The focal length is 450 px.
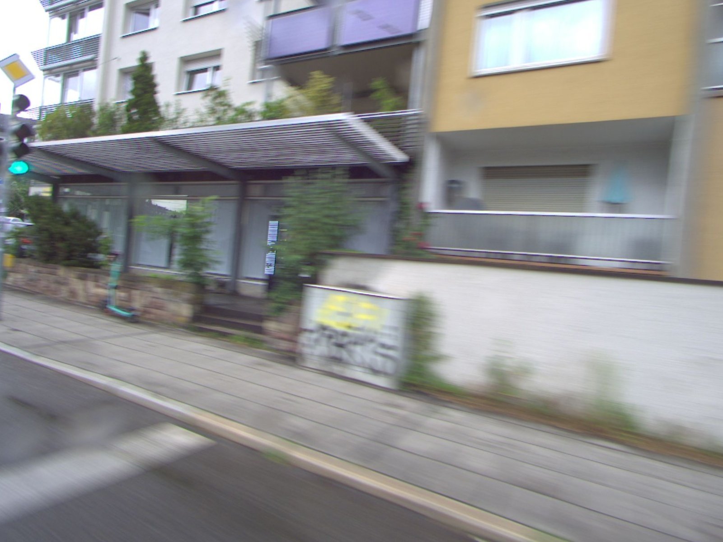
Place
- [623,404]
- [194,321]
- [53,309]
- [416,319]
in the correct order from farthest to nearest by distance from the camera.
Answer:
[53,309] → [194,321] → [416,319] → [623,404]

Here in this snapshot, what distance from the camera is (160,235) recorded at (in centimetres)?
798

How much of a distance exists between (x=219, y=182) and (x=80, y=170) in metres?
5.28

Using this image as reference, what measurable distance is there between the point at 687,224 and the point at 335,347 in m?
5.96

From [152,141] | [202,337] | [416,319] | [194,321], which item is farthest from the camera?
[152,141]

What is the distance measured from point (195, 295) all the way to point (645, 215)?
882 cm

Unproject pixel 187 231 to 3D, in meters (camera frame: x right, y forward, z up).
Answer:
(-3.14, 8.03, 0.68)

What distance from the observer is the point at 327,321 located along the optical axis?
6153 millimetres

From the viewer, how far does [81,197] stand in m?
15.2

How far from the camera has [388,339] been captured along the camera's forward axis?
5.68 meters

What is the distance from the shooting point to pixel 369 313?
5850mm

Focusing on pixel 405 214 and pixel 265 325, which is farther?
pixel 405 214

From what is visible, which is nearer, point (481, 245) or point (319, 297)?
point (319, 297)

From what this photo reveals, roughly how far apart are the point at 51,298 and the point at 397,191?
8108 millimetres

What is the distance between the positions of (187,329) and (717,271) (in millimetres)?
8923

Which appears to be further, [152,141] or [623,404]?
[152,141]

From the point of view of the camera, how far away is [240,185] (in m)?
11.5

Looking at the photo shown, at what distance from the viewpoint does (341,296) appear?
6.09 meters

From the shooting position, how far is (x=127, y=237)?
1366cm

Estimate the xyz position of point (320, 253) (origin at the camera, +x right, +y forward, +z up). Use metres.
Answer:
(-0.67, 7.20, 0.27)

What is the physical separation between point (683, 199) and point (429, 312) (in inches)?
188

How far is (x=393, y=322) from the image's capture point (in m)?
5.67

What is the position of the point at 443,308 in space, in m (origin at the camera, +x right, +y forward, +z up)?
(1.09, 5.94, -0.49)
